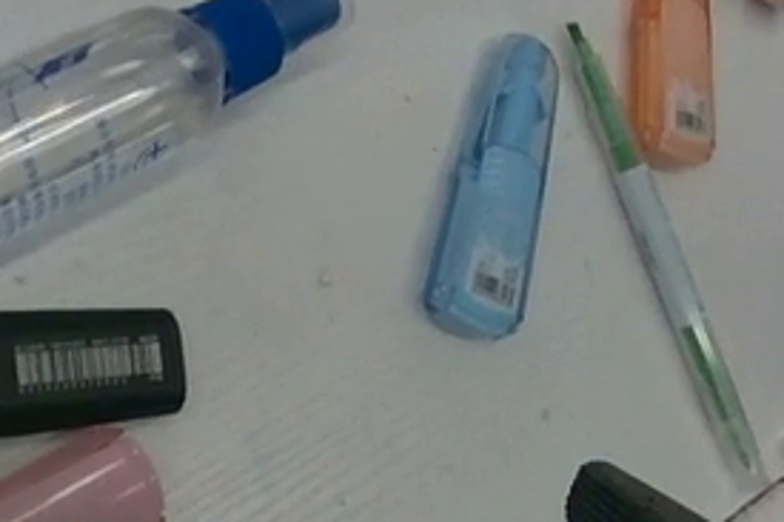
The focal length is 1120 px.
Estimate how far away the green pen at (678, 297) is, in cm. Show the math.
True size ~ 14.3 cm
Endpoints: (571, 24), (750, 478)
Apparent size = sqrt((750 - 571)**2 + (478 - 24)**2) = 488 px
Depth = focal length * true size / apparent size = 1120 * 14.3 / 488 = 32.8 cm
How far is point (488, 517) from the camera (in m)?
0.288
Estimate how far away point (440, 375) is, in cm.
28.7
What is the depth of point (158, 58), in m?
0.235
